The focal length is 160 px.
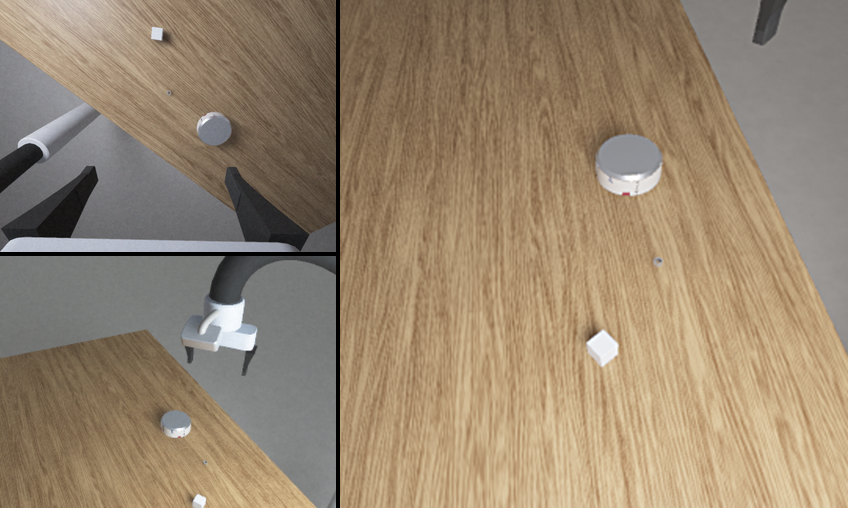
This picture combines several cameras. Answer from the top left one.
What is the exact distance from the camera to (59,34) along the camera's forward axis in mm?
360

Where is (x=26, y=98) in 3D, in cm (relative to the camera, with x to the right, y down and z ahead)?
(-98.3, -19.2, 113.3)

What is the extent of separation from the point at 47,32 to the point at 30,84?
0.99 meters

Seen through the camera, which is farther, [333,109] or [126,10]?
[333,109]

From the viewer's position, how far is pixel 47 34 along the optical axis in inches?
14.23

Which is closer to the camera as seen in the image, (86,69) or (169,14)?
(169,14)

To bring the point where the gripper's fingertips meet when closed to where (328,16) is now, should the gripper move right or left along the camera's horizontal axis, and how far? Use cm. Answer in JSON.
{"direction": "right", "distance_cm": 32.7}

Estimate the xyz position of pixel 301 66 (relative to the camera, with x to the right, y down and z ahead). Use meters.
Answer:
(0.300, -0.134, 0.367)

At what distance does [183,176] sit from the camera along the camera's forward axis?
53.87 inches

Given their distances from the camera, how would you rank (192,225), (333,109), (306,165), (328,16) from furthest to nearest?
(192,225) > (306,165) > (333,109) > (328,16)

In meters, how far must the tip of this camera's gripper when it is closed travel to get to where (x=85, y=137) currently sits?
1.27

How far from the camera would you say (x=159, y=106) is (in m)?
0.42

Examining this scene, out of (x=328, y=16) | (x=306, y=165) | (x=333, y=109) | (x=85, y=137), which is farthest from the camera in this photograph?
(x=85, y=137)

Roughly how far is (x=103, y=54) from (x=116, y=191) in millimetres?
1374

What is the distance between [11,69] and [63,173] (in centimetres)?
86.9

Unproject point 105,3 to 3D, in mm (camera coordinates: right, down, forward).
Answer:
(-127, -250, 333)

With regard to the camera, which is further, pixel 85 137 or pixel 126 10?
pixel 85 137

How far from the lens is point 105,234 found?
5.750 ft

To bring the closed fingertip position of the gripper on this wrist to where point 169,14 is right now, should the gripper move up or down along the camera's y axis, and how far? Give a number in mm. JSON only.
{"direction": "up", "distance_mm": 271}

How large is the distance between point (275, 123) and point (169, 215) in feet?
4.81

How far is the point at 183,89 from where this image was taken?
1.312 ft

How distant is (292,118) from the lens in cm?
42.0

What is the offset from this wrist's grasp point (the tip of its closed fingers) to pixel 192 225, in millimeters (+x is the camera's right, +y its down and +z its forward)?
(251, 962, 1497)

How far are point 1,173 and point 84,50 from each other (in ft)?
1.08

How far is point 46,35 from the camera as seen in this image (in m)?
0.36

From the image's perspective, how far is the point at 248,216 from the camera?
0.10m

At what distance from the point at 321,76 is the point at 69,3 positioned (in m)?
0.57
